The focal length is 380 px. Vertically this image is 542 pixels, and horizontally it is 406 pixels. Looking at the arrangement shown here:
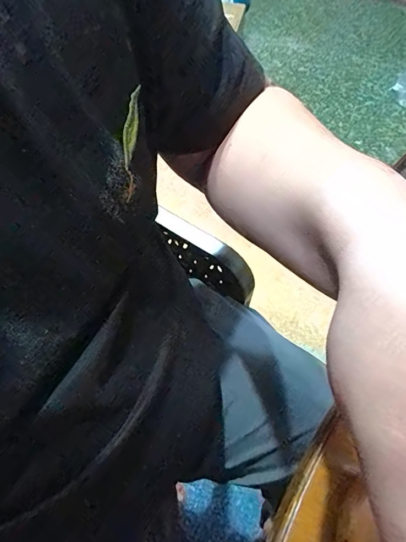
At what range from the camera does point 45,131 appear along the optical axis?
7.29 inches

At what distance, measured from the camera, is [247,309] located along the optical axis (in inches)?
20.22

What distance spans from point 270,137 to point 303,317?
3.227 ft

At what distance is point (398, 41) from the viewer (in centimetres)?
211.0

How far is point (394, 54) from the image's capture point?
2.08 m

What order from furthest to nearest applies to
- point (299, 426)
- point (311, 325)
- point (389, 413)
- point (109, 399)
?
point (311, 325) > point (299, 426) > point (109, 399) > point (389, 413)

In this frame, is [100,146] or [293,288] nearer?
[100,146]

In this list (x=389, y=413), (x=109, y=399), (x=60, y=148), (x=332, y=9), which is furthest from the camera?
(x=332, y=9)

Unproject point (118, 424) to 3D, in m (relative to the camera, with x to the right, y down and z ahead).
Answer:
(-0.062, 0.111, 0.273)

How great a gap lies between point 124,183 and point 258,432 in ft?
1.11

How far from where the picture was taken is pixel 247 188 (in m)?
0.27

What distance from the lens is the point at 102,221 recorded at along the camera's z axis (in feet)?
0.74

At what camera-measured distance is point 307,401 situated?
17.64 inches

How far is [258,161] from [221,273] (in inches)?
10.53

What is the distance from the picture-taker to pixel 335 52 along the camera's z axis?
2.30m

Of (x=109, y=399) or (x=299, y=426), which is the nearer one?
(x=109, y=399)

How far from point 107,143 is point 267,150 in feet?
0.34

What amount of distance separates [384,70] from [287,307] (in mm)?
1634

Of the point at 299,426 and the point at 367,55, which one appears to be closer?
the point at 299,426

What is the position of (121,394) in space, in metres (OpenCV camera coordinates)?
(-0.059, 0.089, 0.273)

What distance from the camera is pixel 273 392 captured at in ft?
1.48

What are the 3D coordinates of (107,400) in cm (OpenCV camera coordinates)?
(-6.9, 9.3, 27.1)

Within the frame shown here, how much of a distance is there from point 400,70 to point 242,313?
6.848ft
